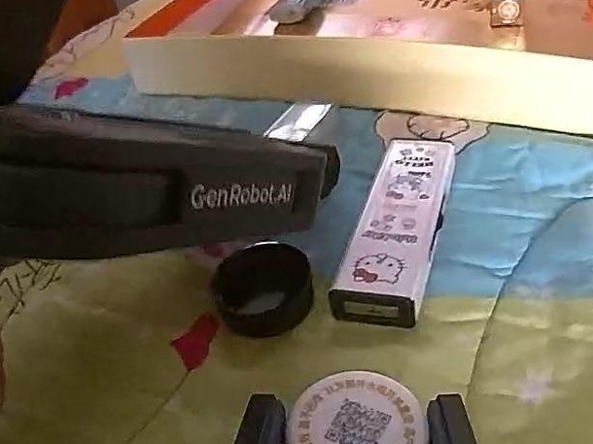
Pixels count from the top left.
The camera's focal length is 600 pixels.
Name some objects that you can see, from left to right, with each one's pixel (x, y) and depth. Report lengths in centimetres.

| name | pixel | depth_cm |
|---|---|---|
| black bottle cap | [260, 290] | 17.7 |
| white rectangular box | [382, 278] | 16.9 |

